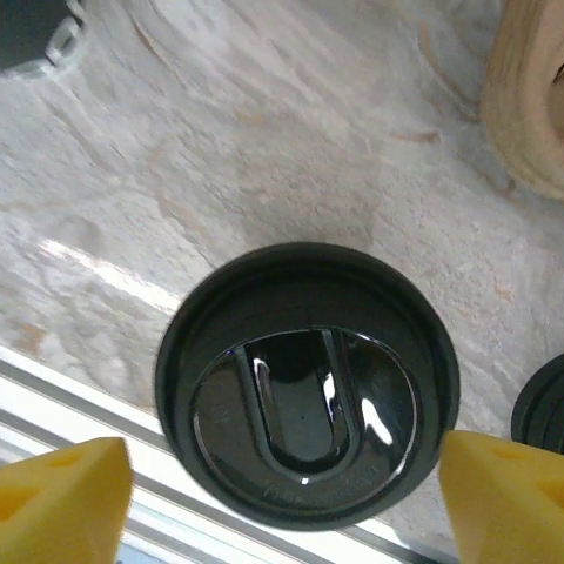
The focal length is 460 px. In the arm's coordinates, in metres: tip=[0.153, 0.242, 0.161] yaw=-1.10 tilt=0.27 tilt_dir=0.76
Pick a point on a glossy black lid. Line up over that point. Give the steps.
Glossy black lid: at (307, 384)
Where the gripper would land: (293, 401)
Offset right in the picture ≈ 0.004 m
Offset up in the picture ≈ 0.005 m
Picture right, in the arm's axes = (cos(yaw), sin(yaw)) = (cos(-1.10), sin(-1.10)) = (0.454, -0.891)
Picture up, in the arm's axes = (-sin(yaw), cos(yaw)) = (0.891, 0.454)
Move = offset right × picture right + offset up × picture up = 0.004 × (0.454, -0.891) + 0.005 × (0.891, 0.454) = (0.006, -0.001) m
Target = tip + move = (0.153, 0.242) + (0.006, -0.001) = (0.159, 0.241) m
Distance to move = √(0.006² + (-0.001)²) = 0.006 m
Already lined up (within 0.02 m)? 0.006 < 0.02, so yes
